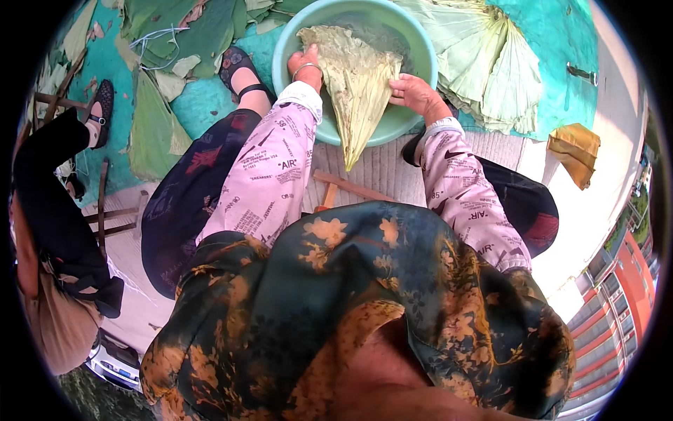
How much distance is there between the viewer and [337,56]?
1.280 feet

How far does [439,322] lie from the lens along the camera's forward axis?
153 millimetres

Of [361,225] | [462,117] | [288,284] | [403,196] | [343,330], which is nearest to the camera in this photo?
[343,330]

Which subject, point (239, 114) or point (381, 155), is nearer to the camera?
point (239, 114)

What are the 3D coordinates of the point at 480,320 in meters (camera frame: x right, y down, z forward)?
(0.120, 0.093, 0.132)

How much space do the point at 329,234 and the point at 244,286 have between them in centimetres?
8.9

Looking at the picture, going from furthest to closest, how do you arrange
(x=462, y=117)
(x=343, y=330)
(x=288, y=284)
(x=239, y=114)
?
(x=462, y=117) → (x=239, y=114) → (x=288, y=284) → (x=343, y=330)

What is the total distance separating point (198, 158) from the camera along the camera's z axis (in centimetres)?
24.6

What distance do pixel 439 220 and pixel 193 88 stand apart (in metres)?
0.59

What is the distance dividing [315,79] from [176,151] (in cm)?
37.0

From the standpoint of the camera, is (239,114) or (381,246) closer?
(381,246)

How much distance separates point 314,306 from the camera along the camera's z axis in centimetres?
15.3

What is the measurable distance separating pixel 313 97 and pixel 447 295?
32.9 cm

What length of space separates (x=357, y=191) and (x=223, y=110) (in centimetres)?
44.4

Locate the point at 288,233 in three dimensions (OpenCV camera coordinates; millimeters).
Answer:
(-44, 21, 189)

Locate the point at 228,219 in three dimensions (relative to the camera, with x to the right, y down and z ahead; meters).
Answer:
(-0.100, 0.009, 0.179)

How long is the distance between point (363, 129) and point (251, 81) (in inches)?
10.71

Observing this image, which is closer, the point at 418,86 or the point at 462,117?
the point at 418,86

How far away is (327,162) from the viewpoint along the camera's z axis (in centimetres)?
59.8

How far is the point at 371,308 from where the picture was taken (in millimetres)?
136

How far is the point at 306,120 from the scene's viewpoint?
30.3 centimetres

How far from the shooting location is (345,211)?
0.20 meters

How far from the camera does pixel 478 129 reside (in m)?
0.55
